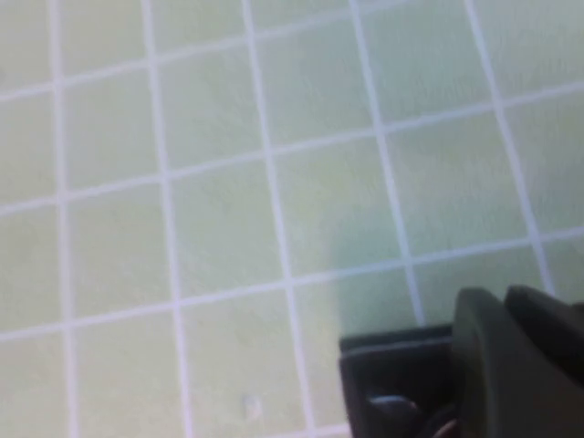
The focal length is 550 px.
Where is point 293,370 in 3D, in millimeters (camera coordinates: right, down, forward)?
(1, 45, 177)

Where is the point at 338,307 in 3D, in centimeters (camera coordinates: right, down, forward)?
(1.6, 2.5, 17.9)

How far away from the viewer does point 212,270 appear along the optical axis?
190 millimetres

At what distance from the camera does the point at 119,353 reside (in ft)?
0.618

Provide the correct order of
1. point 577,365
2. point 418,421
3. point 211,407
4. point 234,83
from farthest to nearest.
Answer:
point 234,83, point 211,407, point 418,421, point 577,365

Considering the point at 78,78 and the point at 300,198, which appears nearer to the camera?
the point at 300,198

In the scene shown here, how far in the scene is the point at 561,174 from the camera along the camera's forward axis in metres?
0.178

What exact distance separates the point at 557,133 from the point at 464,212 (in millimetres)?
40

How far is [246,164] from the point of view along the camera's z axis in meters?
0.197

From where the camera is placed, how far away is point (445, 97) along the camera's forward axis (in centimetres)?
19.1

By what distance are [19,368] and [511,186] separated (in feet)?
0.579

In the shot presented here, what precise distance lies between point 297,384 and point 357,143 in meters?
0.083

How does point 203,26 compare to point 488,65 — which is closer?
point 488,65

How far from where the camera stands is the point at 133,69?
21.4 centimetres

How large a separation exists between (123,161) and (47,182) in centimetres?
3.0

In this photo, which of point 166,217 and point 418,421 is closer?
point 418,421

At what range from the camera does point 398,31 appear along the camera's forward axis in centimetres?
20.0

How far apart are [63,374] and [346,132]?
128mm

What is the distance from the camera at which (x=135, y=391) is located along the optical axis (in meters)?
0.184

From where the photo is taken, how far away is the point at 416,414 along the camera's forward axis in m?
0.134

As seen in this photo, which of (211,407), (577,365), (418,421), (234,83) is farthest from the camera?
(234,83)

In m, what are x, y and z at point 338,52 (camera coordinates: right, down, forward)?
(0.017, -0.065, 0.202)

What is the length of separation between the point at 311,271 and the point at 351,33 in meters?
0.089
